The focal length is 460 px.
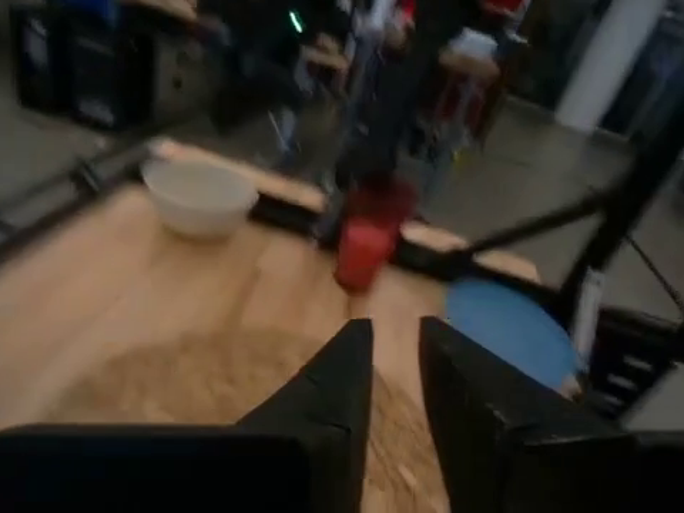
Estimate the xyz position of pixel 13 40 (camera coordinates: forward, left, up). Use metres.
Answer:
(2.557, 1.779, 1.171)

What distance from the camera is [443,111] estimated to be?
3435 mm

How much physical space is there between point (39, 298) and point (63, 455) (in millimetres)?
556

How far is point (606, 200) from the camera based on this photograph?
635 millimetres

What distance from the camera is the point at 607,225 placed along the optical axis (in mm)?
651

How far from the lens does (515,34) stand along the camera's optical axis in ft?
12.536

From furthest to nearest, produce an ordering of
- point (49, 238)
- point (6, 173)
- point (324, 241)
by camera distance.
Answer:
point (6, 173)
point (324, 241)
point (49, 238)

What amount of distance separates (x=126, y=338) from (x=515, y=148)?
5.033 m

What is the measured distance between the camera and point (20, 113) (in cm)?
265.8

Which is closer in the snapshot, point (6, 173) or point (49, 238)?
point (49, 238)

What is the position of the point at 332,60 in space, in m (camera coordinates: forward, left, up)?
(2.505, 0.048, 1.061)

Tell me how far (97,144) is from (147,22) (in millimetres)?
920

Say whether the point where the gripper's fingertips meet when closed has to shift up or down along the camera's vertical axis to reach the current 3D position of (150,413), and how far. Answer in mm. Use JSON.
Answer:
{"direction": "down", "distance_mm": 120}

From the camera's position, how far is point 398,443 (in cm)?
45.6

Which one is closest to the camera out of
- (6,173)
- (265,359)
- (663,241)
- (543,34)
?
(265,359)

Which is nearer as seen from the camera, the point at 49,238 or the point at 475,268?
the point at 49,238

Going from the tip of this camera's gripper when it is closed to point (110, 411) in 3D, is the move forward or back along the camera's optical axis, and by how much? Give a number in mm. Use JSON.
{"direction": "forward", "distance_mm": 297}

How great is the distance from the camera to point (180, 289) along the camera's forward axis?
0.569 m

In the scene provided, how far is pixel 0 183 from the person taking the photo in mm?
2068

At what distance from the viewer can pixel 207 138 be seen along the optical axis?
119.83 inches

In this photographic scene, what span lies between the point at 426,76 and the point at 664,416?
2.110 meters

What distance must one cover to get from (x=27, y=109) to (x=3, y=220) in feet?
3.928

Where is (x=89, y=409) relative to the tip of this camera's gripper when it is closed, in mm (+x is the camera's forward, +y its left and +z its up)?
(294, 233, -112)

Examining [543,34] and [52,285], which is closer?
[52,285]

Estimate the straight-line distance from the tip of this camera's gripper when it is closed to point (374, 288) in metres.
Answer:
0.576

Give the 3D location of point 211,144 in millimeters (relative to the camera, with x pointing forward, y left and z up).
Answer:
(3005, 836, 720)

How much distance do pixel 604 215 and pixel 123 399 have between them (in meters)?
0.646
